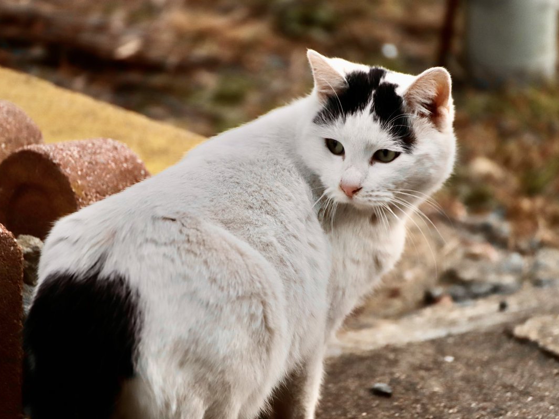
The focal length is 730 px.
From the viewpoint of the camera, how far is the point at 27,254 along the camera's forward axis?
2.31m

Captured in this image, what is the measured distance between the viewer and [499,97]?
6.13m

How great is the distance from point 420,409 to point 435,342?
1.97 ft

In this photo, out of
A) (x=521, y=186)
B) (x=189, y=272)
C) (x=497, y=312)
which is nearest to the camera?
(x=189, y=272)

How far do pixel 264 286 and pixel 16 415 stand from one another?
2.61 ft

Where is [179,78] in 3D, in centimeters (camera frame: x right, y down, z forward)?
(-84, -110, 609)

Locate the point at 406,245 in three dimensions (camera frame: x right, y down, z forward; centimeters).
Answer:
(76, 21, 435)

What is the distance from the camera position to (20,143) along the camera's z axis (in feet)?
8.98

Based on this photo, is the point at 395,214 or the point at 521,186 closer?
the point at 395,214

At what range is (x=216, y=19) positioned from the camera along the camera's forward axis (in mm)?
7007

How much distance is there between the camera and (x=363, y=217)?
2241 mm

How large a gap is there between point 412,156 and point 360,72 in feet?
1.07

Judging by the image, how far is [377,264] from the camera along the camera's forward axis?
2.32 m

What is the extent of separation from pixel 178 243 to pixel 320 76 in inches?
31.0

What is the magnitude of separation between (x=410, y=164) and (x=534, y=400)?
96cm

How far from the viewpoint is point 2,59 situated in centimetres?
529

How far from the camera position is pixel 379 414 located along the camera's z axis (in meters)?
2.45

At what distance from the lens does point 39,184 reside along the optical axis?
2.41 metres

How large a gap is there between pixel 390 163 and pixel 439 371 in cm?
100

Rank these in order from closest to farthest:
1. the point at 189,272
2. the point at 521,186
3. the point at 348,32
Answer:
1. the point at 189,272
2. the point at 521,186
3. the point at 348,32

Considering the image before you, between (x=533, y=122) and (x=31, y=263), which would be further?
(x=533, y=122)

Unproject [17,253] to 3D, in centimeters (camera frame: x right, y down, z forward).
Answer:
(-68, 11, 187)

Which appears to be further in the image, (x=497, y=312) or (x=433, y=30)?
(x=433, y=30)
